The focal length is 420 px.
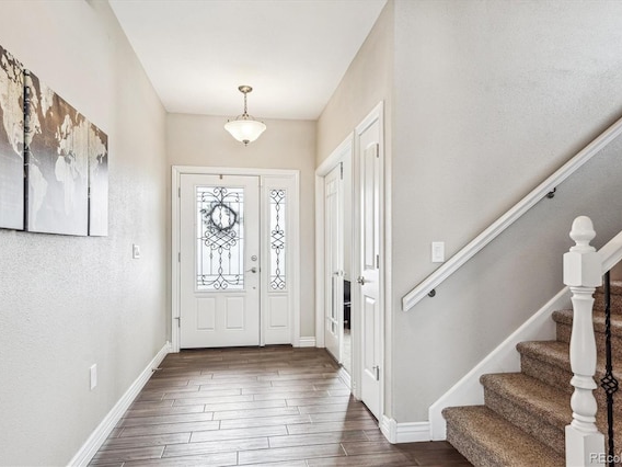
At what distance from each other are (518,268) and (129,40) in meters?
3.22

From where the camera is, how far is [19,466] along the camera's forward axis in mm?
1610

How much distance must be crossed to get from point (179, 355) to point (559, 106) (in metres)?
4.19

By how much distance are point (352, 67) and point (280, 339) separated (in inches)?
124

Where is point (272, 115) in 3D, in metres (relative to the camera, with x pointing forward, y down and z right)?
(4.94, -1.39, -0.46)

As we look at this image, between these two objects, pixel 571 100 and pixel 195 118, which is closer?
pixel 571 100

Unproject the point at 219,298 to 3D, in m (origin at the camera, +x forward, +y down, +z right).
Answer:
(4.90, 0.77, -1.08)

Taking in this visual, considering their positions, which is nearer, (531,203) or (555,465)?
(555,465)

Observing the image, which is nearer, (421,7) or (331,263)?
(421,7)

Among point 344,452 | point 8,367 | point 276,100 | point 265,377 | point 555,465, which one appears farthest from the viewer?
point 276,100

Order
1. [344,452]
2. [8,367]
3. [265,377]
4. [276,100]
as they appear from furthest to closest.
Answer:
[276,100] → [265,377] → [344,452] → [8,367]

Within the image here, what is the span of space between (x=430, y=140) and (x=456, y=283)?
2.90 ft

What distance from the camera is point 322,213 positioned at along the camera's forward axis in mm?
4914

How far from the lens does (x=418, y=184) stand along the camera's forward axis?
2.54 meters

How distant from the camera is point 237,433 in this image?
8.66 feet

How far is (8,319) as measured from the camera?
155 centimetres

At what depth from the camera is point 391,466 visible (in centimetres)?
224

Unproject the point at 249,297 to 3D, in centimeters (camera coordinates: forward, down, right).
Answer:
(495, 76, -74)

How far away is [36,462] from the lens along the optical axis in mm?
1742

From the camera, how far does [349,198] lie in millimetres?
3767

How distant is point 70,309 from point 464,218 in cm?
227

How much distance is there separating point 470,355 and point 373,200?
3.86 feet

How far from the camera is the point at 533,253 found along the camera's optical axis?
2.61 m
